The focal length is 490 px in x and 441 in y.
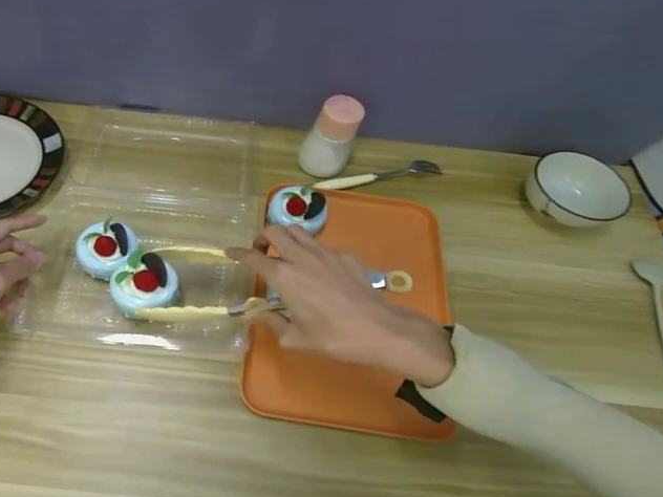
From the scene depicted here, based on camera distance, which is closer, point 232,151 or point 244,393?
point 244,393

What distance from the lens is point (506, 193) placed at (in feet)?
2.39

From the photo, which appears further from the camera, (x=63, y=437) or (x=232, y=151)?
(x=232, y=151)

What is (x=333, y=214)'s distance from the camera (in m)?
0.61

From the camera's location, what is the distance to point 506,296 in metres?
0.64

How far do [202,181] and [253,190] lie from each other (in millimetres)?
68

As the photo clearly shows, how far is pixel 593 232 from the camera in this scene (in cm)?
72.6

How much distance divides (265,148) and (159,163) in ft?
0.48

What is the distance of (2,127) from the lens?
1.708 feet

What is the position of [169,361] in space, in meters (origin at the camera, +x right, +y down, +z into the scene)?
(-0.166, 0.131, 0.494)

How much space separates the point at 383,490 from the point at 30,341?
37.3cm

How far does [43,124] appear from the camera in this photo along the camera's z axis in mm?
554

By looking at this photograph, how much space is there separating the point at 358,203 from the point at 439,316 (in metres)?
0.17

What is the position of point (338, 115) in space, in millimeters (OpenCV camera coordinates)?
(8, -171, 571)

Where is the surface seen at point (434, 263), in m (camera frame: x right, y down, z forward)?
(0.115, 0.018, 0.619)

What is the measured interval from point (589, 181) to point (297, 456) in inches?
21.09

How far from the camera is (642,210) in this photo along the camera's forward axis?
0.76 m

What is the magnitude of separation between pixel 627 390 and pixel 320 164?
16.54 inches

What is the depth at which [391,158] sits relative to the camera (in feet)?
2.24

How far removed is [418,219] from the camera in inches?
25.44

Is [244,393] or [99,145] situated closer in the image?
[244,393]
